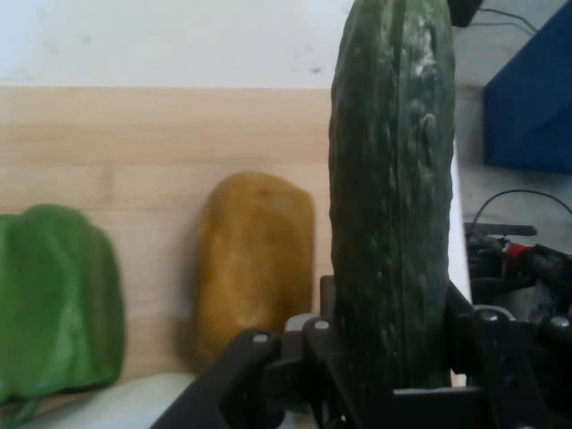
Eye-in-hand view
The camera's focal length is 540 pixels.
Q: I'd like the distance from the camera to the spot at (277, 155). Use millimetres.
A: About 298 millimetres.
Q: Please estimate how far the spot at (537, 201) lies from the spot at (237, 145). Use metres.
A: Just about 1.115 metres.
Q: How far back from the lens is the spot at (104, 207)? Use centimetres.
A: Around 27.5 centimetres.
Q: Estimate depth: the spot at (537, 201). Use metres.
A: The depth is 1.238 metres.
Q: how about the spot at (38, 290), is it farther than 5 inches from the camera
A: yes
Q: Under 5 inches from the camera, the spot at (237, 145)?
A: no
